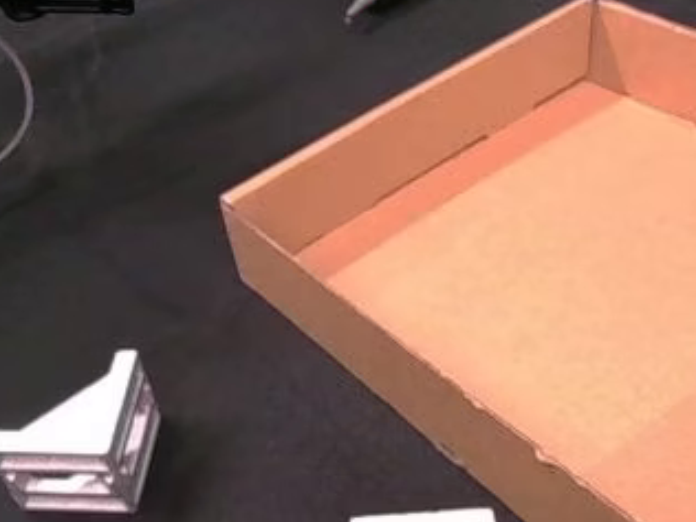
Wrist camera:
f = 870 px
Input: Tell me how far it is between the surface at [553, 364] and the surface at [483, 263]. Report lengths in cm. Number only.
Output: 5.5
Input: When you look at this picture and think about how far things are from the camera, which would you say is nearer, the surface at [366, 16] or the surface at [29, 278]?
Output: surface at [29, 278]
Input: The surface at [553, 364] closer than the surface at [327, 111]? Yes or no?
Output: Yes.
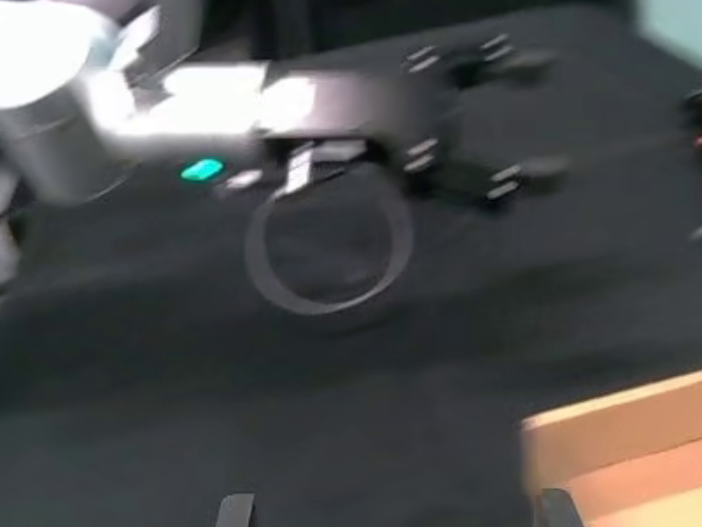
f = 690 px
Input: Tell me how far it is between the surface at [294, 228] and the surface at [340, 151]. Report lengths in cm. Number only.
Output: 13.8
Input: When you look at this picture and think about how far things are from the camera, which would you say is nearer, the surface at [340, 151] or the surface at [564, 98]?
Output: surface at [340, 151]
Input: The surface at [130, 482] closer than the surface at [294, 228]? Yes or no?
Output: Yes.
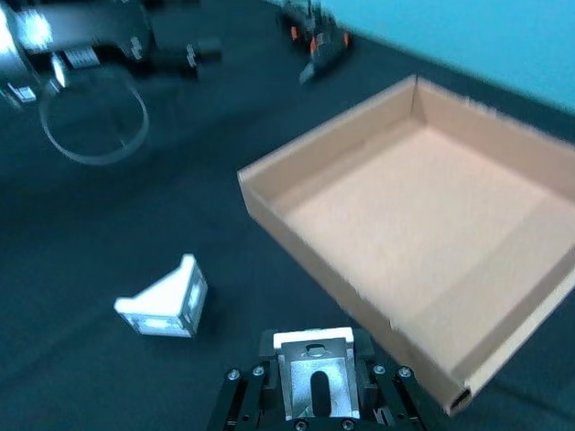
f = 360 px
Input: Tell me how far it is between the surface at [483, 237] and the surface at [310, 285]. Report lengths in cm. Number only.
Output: 13.2
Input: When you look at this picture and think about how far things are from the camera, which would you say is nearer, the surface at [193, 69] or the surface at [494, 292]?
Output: surface at [494, 292]
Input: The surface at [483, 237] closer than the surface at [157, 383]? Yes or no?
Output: No.
